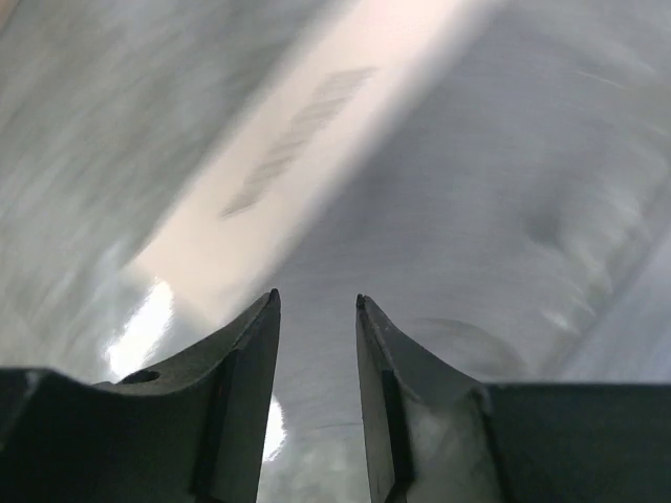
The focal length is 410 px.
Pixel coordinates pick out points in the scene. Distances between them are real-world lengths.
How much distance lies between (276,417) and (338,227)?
143mm

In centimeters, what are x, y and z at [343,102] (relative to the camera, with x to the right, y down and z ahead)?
(0.6, -10.6, 28.5)

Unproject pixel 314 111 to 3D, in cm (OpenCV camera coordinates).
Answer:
(-1.4, -9.9, 28.3)

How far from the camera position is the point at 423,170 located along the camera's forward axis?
0.295 meters

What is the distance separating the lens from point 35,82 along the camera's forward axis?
10.30 inches

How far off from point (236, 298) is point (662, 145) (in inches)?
13.59

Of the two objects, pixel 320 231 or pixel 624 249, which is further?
pixel 624 249

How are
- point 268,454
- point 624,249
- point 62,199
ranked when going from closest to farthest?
1. point 62,199
2. point 268,454
3. point 624,249

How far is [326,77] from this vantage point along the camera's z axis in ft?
0.927

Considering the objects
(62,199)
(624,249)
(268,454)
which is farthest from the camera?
(624,249)

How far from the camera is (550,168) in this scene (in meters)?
0.307

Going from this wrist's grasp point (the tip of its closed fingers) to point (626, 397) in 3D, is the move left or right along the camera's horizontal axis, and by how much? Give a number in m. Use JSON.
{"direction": "right", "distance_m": 0.030}

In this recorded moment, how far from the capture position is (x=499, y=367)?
1.023ft

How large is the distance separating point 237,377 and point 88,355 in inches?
9.59

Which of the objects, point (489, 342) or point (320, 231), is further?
point (489, 342)

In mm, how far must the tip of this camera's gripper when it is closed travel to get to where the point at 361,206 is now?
153

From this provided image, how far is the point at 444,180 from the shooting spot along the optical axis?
29.7 centimetres

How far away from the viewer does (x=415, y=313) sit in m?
0.301

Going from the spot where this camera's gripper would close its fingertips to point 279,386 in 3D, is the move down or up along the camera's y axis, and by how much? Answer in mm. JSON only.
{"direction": "down", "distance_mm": 77}

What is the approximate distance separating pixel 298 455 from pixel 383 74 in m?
0.280

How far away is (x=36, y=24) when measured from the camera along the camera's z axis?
26.0cm

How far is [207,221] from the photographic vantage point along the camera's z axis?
11.01 inches

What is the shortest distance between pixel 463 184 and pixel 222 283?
18.6 centimetres

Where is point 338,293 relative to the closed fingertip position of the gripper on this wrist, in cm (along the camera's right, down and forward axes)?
(0.9, 1.1, 14.4)

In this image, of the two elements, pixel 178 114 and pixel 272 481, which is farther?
pixel 272 481

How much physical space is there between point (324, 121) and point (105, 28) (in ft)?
0.505

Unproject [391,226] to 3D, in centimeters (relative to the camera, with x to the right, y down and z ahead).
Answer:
(4.1, -2.0, 29.5)
